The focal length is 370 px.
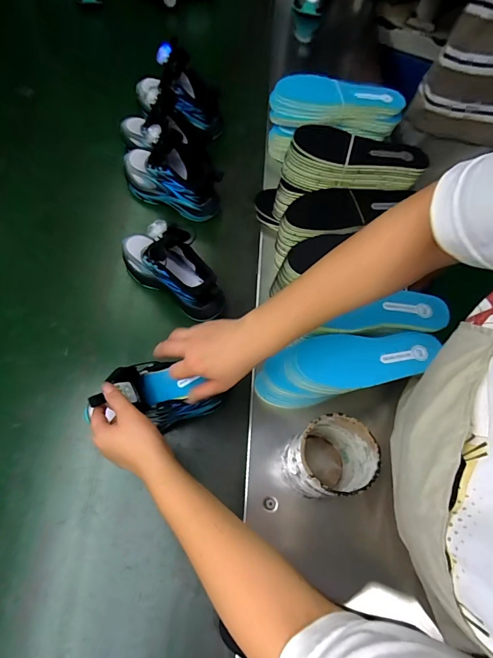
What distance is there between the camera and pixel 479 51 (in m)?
0.73

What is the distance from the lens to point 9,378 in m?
0.51

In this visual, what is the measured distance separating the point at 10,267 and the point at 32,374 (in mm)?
197

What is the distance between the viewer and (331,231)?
0.52 metres

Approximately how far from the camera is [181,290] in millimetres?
538

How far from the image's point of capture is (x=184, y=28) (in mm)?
943

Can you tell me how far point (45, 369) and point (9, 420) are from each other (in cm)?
8.7

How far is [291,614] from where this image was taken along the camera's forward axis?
0.24 meters

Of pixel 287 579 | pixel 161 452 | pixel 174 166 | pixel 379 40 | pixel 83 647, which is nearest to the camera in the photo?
pixel 287 579

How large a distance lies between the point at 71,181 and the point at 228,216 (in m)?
0.29

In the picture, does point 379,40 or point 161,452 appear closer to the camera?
point 161,452

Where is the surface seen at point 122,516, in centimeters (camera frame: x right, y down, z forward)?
(-16.3, 24.7, 44.6)

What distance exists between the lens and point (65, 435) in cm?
48.7

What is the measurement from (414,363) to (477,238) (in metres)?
0.21

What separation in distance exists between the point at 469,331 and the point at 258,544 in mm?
223

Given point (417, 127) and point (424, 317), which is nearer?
point (424, 317)

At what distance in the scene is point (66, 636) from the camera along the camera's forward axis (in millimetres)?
383

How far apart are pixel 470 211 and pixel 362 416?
367 millimetres

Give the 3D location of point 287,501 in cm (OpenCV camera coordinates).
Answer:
(6.6, 29.4, 60.5)

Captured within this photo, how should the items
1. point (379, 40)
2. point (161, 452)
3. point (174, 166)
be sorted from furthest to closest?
point (379, 40), point (174, 166), point (161, 452)

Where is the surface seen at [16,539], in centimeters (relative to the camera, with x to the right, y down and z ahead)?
(-29.5, 26.9, 42.0)

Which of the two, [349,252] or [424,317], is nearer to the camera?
[349,252]

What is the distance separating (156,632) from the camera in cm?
39.7
